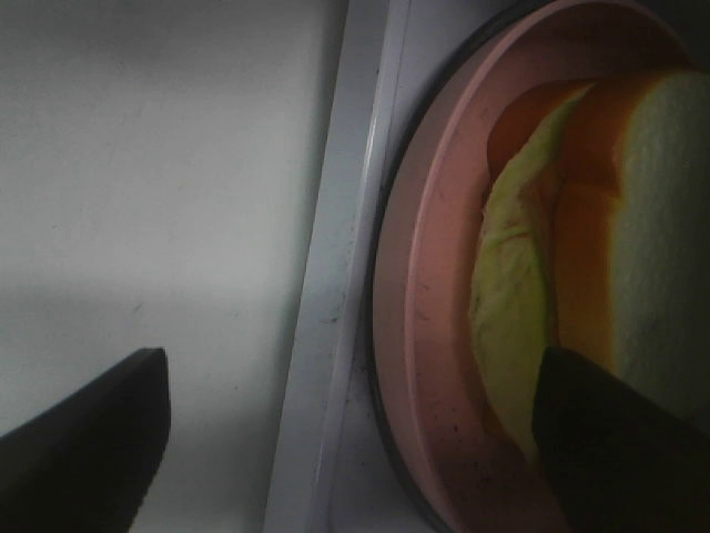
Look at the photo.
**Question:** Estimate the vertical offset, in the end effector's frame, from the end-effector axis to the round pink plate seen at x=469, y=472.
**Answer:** Nudge it 77 millimetres down.

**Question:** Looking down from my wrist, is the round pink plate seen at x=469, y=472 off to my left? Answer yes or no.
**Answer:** no

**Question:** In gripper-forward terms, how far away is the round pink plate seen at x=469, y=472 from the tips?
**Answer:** Around 58 millimetres to go.

